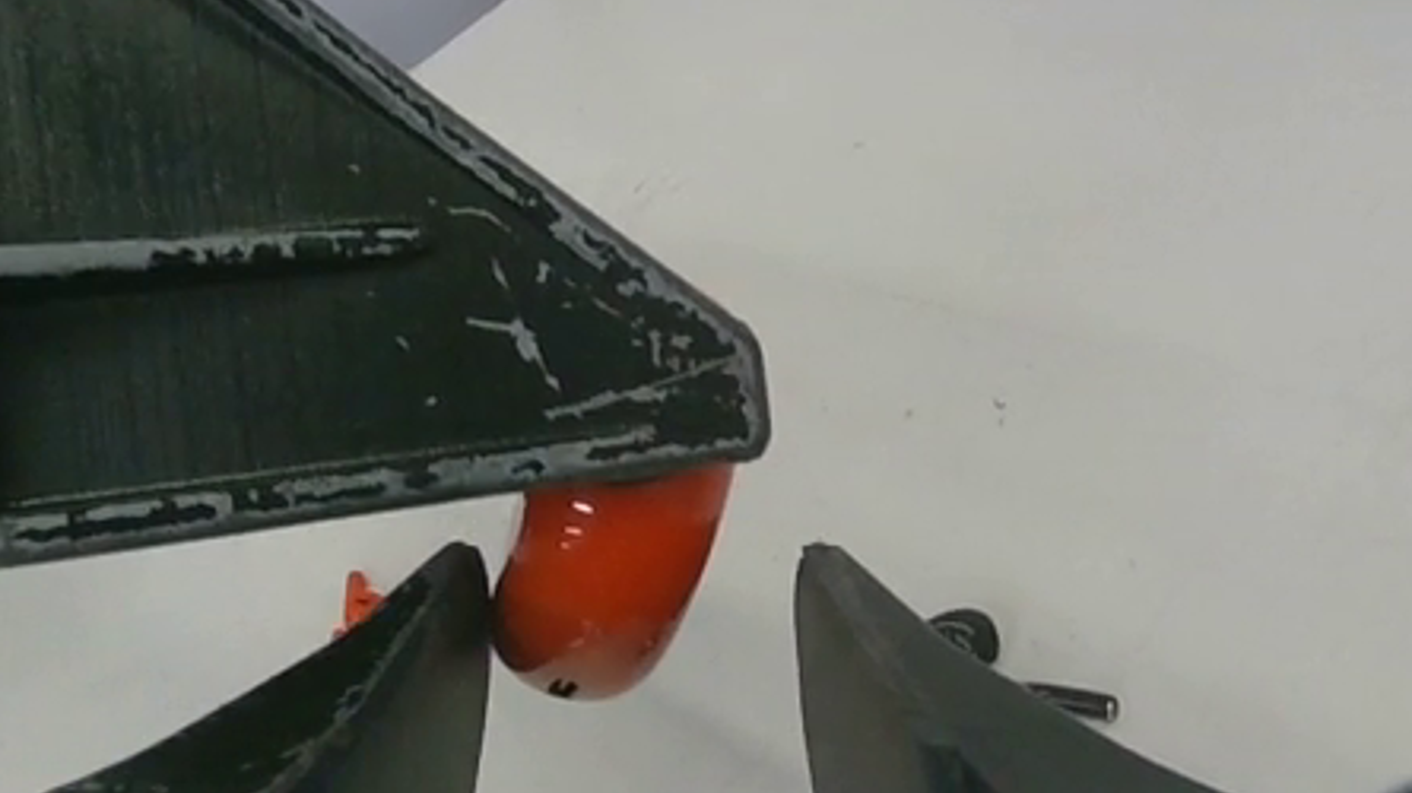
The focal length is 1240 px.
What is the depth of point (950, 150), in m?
0.490
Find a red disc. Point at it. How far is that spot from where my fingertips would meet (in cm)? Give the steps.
Where the fingertips would meet: at (643, 573), depth ≈ 14.9 cm
Red disc: at (604, 569), depth ≈ 12.0 cm
Ahead = object depth - fingertip depth = 12.0 - 14.9 = -2.9 cm
Right of the fingertips ≈ -0.3 cm
Down from the fingertips ≈ -0.4 cm
Distance = sqrt(ahead^2 + right^2 + down^2) = sqrt((-2.9)^2 + (-0.3)^2 + (-0.4)^2) = 2.9 cm
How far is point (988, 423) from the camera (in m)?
0.377
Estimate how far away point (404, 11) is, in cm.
81.9
